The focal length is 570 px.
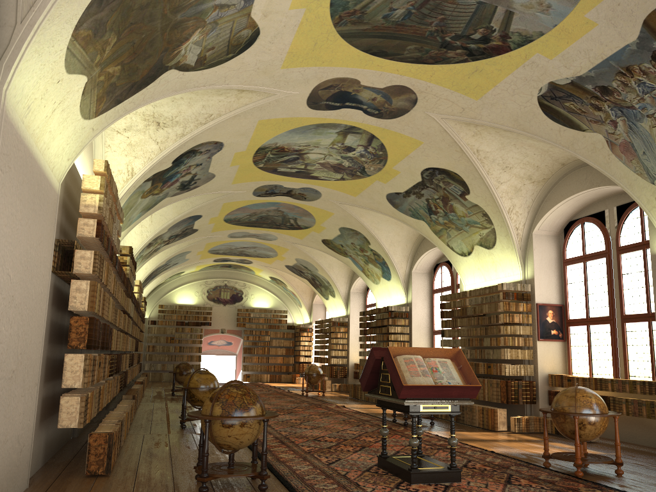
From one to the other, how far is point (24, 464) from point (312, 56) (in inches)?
318

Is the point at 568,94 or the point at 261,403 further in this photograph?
the point at 568,94

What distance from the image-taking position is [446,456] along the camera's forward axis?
1050 centimetres

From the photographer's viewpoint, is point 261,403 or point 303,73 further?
point 303,73

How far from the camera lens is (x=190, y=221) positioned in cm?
2183

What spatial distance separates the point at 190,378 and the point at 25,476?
674cm

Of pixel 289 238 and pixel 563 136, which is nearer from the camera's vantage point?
pixel 563 136

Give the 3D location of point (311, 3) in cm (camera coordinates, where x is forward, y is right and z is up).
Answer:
(883, -26, 395)

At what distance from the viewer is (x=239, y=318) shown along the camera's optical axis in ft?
124

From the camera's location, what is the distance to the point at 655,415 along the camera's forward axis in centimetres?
1164

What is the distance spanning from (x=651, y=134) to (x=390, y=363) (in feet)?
21.5

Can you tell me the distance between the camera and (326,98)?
12665 mm

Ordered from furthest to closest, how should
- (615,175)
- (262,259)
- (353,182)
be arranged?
1. (262,259)
2. (353,182)
3. (615,175)

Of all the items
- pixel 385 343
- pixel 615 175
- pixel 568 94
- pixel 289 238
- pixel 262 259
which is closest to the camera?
pixel 568 94

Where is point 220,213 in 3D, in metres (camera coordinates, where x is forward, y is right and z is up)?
(22.23, -4.20, 1.71)

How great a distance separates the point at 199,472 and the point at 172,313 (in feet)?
98.6

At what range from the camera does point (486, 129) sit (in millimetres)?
13135

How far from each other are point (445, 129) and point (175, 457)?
9.21 m

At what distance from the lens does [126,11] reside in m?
6.67

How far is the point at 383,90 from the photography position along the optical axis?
40.2 feet

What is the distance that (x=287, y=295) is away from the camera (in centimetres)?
3960

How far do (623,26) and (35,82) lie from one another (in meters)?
8.44

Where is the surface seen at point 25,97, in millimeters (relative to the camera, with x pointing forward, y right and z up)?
(5847, -3116, 1650)
